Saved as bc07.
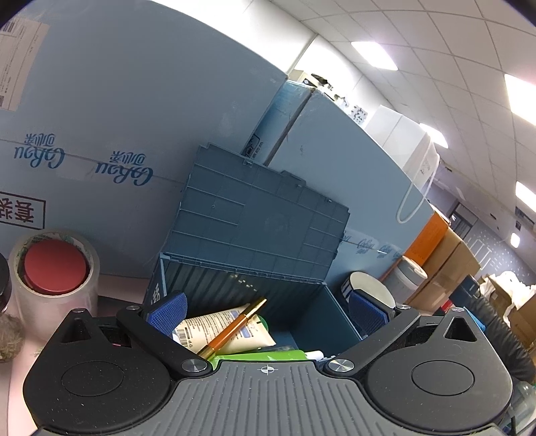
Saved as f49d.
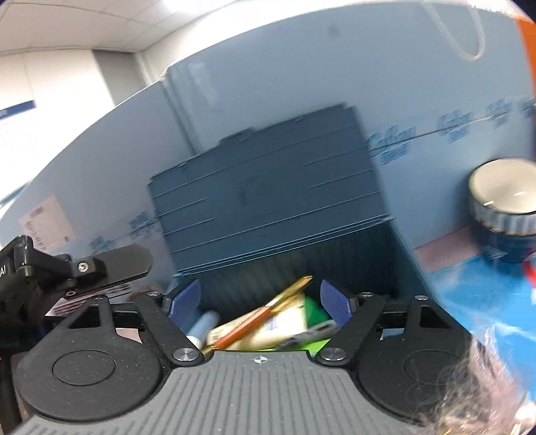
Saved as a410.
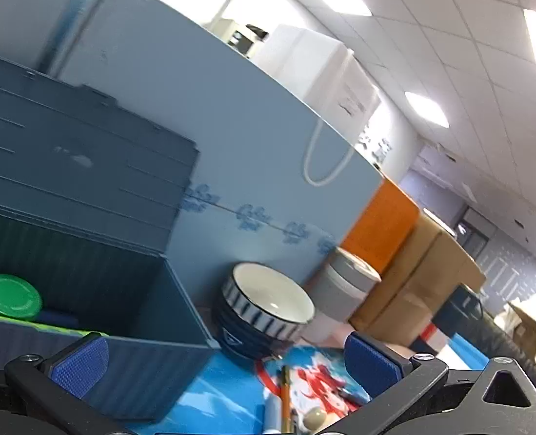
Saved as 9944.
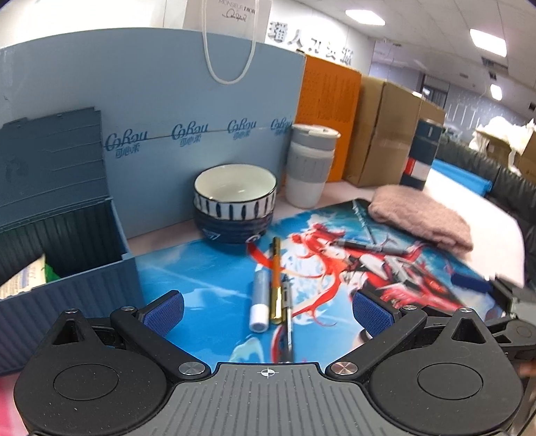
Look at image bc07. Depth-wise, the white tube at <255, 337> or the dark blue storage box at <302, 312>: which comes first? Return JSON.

{"answer": "white tube"}

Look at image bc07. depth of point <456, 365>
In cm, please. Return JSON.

{"answer_cm": 4.9}

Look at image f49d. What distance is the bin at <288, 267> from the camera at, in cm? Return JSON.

{"answer_cm": 20.4}

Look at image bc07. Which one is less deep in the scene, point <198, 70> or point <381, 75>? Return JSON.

{"answer": "point <198, 70>"}

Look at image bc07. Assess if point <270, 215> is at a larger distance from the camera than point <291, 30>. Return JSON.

{"answer": false}

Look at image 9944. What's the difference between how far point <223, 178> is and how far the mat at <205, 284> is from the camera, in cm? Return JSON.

{"answer_cm": 6.7}

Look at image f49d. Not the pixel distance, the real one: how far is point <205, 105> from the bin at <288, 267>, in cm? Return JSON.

{"answer_cm": 14.9}

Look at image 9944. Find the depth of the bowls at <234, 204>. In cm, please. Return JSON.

{"answer_cm": 29.8}

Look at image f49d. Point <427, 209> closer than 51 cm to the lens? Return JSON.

{"answer": true}

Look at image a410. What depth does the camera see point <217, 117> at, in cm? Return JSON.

{"answer_cm": 31.3}

